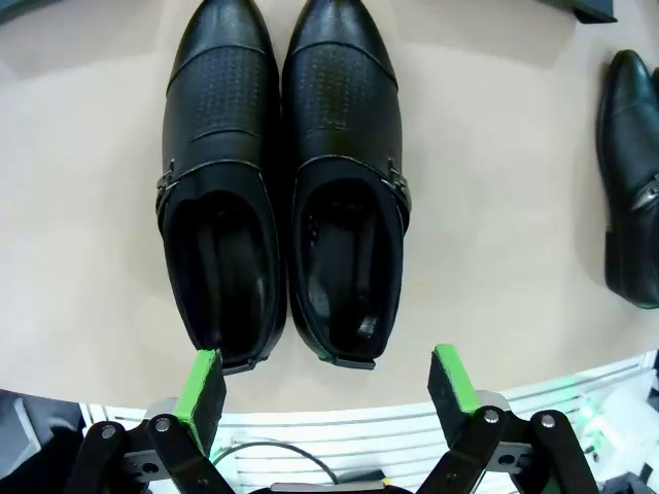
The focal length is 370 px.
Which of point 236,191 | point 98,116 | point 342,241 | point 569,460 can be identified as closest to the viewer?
point 569,460

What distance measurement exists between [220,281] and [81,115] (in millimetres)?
201

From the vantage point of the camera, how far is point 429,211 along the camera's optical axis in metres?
0.298

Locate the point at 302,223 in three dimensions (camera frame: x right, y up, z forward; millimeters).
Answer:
(-14, 15, 195)

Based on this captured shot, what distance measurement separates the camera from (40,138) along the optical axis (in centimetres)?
25.0

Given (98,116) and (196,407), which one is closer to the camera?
(196,407)

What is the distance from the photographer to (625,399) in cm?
49.2

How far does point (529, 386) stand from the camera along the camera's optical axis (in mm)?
507

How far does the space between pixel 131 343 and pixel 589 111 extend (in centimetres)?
49.5

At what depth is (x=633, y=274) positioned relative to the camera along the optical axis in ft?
0.917

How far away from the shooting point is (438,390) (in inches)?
4.92

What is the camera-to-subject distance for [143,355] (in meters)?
0.293

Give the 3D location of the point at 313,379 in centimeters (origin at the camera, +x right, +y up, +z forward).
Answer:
(-1.3, -11.0, 31.2)

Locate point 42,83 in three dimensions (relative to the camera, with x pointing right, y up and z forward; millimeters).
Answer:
(-258, 153, 241)

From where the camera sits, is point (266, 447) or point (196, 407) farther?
point (266, 447)

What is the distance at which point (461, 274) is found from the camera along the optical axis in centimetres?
31.0

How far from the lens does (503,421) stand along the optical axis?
9.0 cm

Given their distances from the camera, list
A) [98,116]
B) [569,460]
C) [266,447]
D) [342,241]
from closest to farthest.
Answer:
[569,460], [342,241], [98,116], [266,447]

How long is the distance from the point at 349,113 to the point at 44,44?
298 mm

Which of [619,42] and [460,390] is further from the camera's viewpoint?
[619,42]

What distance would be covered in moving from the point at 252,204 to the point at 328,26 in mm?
143

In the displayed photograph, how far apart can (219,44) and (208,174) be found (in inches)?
4.22

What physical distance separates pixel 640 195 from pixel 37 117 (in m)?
0.559
